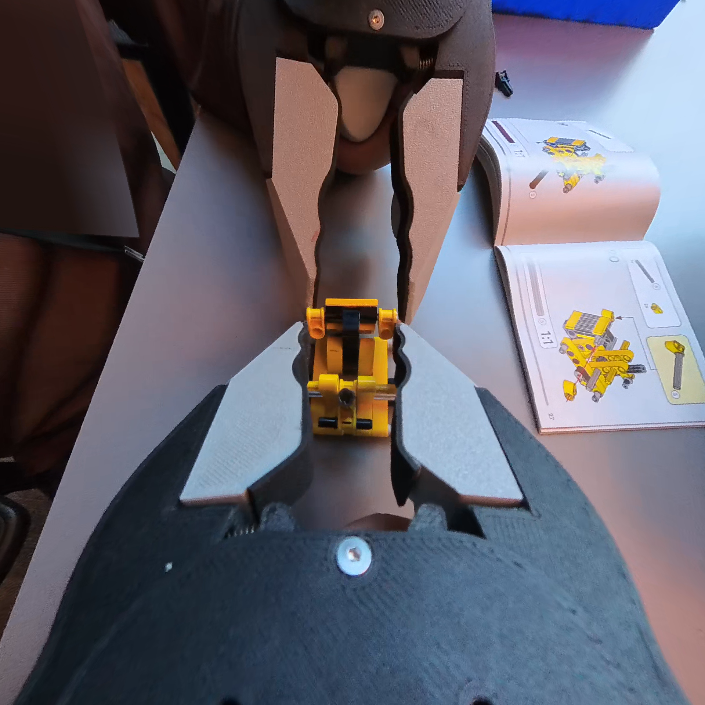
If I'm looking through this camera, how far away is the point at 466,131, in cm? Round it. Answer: approximately 12 centimetres
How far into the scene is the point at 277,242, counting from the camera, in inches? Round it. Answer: approximately 8 inches
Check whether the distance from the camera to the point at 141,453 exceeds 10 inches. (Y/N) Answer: N
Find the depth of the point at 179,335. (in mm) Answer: approximately 176 millimetres
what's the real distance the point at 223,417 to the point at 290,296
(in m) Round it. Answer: approximately 0.12 metres
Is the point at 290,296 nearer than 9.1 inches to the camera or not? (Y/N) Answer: Y
